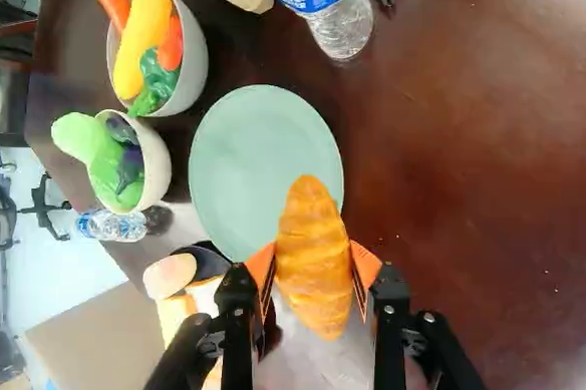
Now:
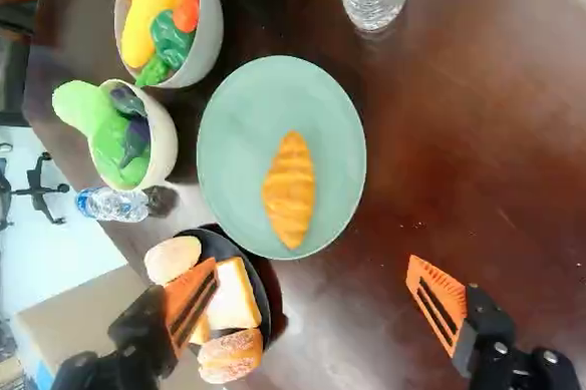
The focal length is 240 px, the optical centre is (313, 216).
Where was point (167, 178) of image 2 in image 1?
[162, 199]
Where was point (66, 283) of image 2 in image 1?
[71, 299]
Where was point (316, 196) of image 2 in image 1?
hidden
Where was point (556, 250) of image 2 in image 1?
[522, 257]
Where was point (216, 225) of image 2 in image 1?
[209, 242]
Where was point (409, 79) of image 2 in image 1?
[379, 103]
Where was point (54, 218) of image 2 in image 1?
[59, 234]
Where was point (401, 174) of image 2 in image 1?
[377, 190]
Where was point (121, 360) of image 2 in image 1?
on the gripper
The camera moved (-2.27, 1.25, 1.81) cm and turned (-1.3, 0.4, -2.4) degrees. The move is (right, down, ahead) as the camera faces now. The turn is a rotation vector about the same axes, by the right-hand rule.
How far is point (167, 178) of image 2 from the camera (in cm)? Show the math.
Same point in image 1: (162, 199)
Lens distortion: small
Without the rotation = (162, 199) rotated by (1.3, -0.4, 2.4) degrees = (160, 187)
Shift in y = 187 − 178 = 9 px, too small to triangulate
Depth ≈ 41.8 cm
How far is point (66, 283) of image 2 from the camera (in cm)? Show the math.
Same point in image 1: (71, 299)
Lens distortion: too large to triangulate
Depth ≈ 239.1 cm
